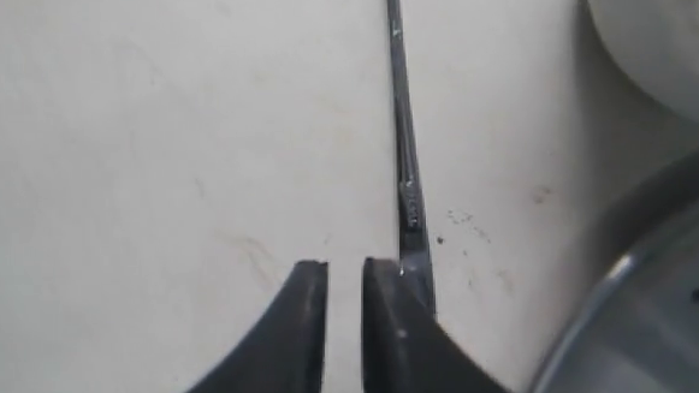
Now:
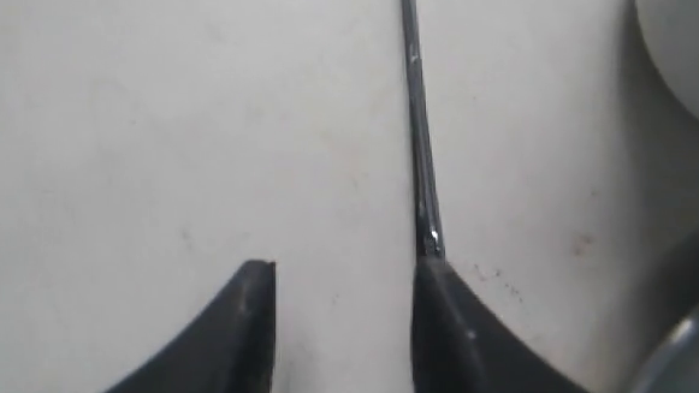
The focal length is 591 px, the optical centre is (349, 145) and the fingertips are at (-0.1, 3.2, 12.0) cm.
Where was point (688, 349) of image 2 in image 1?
[626, 281]
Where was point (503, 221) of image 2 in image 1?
[474, 174]
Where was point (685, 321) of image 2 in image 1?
[624, 257]
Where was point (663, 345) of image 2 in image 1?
[604, 279]
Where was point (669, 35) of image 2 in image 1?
[612, 11]
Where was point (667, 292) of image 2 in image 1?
[614, 231]
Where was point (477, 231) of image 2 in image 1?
[451, 181]
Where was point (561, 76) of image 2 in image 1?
[523, 51]
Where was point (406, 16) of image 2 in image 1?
out of view
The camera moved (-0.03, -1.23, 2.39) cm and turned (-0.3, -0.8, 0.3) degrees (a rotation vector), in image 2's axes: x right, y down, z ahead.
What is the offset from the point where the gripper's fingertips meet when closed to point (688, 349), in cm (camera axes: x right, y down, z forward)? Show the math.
Same point in image 1: (626, 281)
Lens distortion: small
Without the rotation = (626, 281) rotated by (0.3, 0.8, -0.3) degrees = (637, 277)
Disparity in y = 277 − 349 = -72 px
Pixels from centre = 277 − 145 = 132 px
Depth = (focal length × move down − pixels from centre × move ahead) ÷ disparity = (591 × (-1.23) − 132 × 2.39) ÷ (-72) = (-726.93 − 315.48) ÷ (-72) = -1042.41 ÷ (-72) = 14.5 cm
Right of the camera = (x − centre x) × depth ÷ focal length = (688 − 349) × 14.5 ÷ 591 = 8.3 cm
Down from the camera = (y − centre y) × depth ÷ focal length = (349 − 145) × 14.5 ÷ 591 = 5.0 cm
Offset = (right, down, depth) − fingertips = (8.3, 5.0, 14.5) − (-0.1, 3.2, 12.0) = (8.4, 1.8, 2.5) cm
Would closing now pinch that exact spot? no
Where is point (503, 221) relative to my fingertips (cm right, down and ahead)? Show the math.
Same point in image 1: (474, 174)
Lens distortion: small
Without the rotation = (474, 174) rotated by (0.3, 0.8, -0.3) degrees = (483, 170)
Disparity in y = 170 − 221 = -51 px
Pixels from centre = 170 − 145 = 25 px
Depth = (focal length × move down − pixels from centre × move ahead) ÷ disparity = (591 × (-1.23) − 25 × 2.39) ÷ (-51) = (-726.93 − 59.75) ÷ (-51) = -786.68 ÷ (-51) = 15.4 cm
Right of the camera = (x − centre x) × depth ÷ focal length = (503 − 349) × 15.4 ÷ 591 = 4.0 cm
Down from the camera = (y − centre y) × depth ÷ focal length = (221 − 145) × 15.4 ÷ 591 = 2.0 cm
Offset = (right, down, depth) − fingertips = (4.0, 2.0, 15.4) − (-0.1, 3.2, 12.0) = (4.1, -1.2, 3.4) cm
Would closing now pinch that exact spot? no
